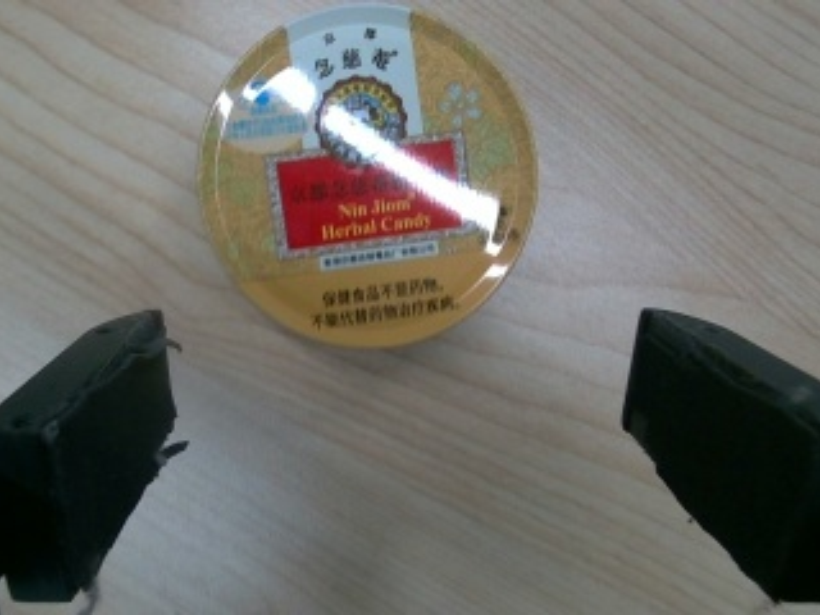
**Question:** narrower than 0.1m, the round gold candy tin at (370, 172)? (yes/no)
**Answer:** Yes.

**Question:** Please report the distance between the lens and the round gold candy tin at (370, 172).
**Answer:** 11.2cm.

